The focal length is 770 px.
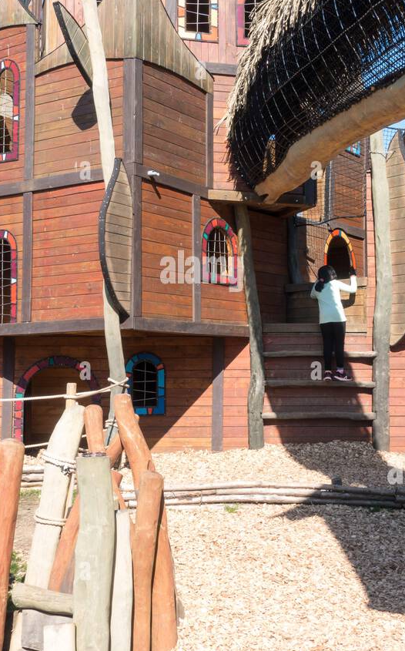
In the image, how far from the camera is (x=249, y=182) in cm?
1252

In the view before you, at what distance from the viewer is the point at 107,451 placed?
6111 mm

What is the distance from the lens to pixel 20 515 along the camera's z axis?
9.26m

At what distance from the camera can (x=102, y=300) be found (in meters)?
11.3

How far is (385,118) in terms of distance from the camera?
7883mm

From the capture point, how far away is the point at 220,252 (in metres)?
12.8

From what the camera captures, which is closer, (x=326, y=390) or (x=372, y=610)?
(x=372, y=610)

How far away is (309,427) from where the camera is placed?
41.6 feet

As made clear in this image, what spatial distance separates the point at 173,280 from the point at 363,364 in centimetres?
353

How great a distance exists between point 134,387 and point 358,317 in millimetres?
4363

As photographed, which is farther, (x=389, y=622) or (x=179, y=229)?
(x=179, y=229)

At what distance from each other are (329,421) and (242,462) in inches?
72.1

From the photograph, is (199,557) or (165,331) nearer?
(199,557)

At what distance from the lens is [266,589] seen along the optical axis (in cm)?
598

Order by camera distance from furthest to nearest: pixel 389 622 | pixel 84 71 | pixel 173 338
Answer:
pixel 173 338 → pixel 84 71 → pixel 389 622

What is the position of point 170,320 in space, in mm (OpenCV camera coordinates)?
(-480, -83, 11516)

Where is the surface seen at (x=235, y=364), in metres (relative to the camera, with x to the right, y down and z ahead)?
(0.56, 0.67, 13.19)

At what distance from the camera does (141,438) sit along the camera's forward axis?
5324 mm

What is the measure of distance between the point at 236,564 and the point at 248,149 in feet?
23.4

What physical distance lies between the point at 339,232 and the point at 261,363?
3934 mm

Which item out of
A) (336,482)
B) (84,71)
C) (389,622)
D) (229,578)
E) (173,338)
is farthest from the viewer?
(173,338)

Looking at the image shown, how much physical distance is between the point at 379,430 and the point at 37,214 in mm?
6503

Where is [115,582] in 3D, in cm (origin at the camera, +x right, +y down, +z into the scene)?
(-48, 141, 426)
